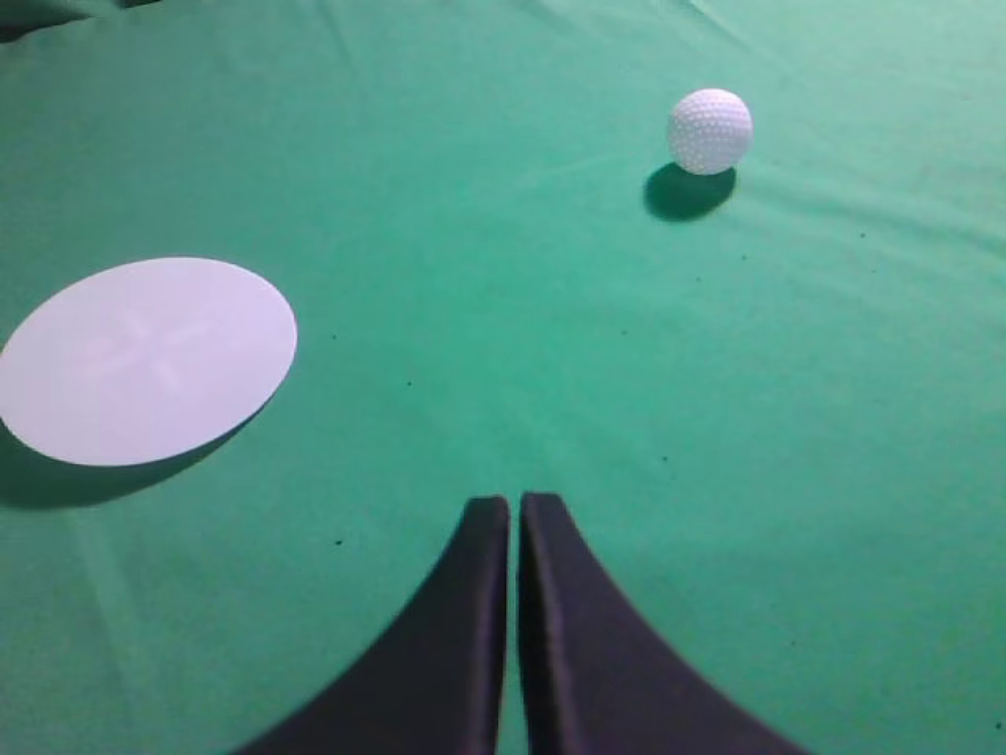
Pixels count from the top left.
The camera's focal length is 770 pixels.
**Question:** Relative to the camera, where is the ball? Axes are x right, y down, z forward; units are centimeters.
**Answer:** (9.6, -10.5, 35.7)

